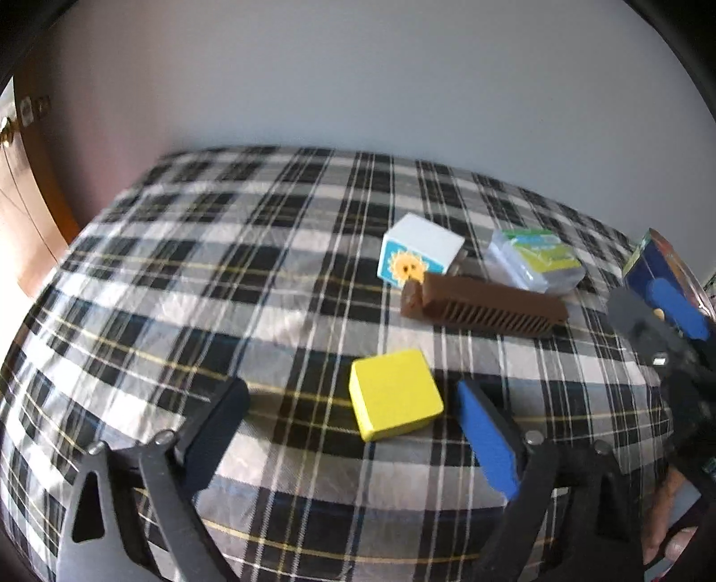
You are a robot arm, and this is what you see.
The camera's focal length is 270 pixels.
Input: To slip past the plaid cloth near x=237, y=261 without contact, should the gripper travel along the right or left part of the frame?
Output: Right.
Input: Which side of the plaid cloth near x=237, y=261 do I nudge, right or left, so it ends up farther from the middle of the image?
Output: Right.
